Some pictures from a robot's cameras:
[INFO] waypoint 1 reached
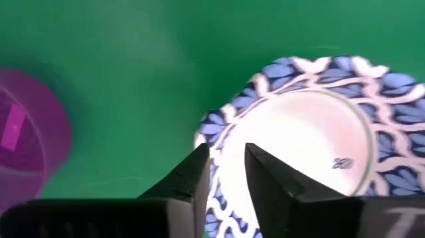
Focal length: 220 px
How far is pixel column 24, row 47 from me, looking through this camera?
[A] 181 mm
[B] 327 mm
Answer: [A] 181 mm
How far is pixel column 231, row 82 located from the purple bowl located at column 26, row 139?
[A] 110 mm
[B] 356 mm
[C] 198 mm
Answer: [C] 198 mm
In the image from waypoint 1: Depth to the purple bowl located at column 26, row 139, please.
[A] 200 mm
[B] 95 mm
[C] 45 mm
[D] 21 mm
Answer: [A] 200 mm
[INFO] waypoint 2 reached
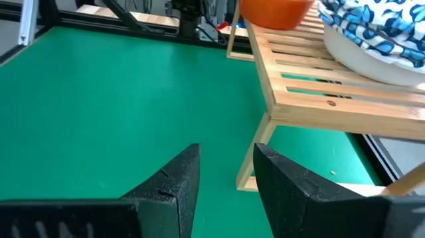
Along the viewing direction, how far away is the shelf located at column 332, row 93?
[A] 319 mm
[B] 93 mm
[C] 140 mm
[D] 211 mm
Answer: [D] 211 mm
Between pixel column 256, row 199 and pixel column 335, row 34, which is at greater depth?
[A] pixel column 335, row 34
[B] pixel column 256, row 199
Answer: [B] pixel column 256, row 199
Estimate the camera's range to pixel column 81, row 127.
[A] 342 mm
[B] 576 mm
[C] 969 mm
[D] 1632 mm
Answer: [A] 342 mm
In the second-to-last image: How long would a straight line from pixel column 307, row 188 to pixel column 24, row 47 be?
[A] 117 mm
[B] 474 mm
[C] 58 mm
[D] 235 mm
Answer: [D] 235 mm
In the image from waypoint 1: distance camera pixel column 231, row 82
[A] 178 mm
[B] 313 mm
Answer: [A] 178 mm
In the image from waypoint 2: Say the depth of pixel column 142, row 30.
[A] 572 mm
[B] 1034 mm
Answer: [A] 572 mm
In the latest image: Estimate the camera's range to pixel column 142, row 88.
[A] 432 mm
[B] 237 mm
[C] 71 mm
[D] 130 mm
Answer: [A] 432 mm
